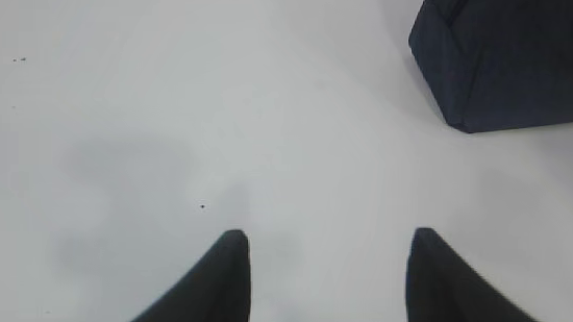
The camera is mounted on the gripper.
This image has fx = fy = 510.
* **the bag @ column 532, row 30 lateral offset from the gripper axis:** Right: 0.164 m
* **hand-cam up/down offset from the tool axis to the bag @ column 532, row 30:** Up: 0.004 m
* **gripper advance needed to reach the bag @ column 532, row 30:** 0.309 m
